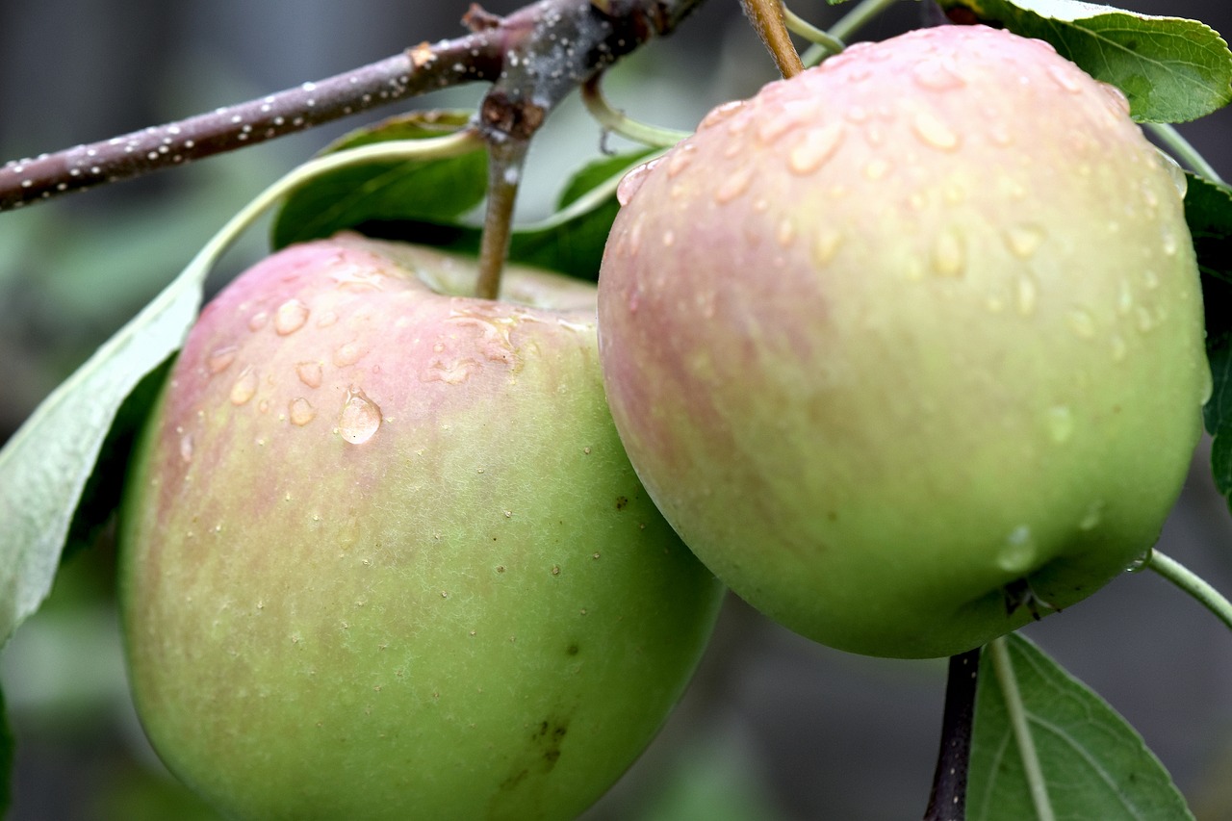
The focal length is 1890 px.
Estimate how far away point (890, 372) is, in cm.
20.4
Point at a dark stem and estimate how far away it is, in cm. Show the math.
Pixel: (500, 214)
Edges: (485, 298), (510, 140)
Size in pixels = sqrt((510 - 485)^2 + (298 - 140)^2) = 160 px
True size: about 2.4 cm
Distance from the camera = focal length * true size / size in pixels = 1890 * 2.4 / 160 = 28.4 cm
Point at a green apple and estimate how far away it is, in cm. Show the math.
Pixel: (910, 342)
Edges: (816, 637), (1008, 36)
Size in pixels = sqrt((1008 - 816)^2 + (637 - 36)^2) = 631 px
True size: about 7.0 cm
Distance from the camera = focal length * true size / size in pixels = 1890 * 7.0 / 631 = 21.0 cm
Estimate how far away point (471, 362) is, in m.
0.249
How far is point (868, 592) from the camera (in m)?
0.213
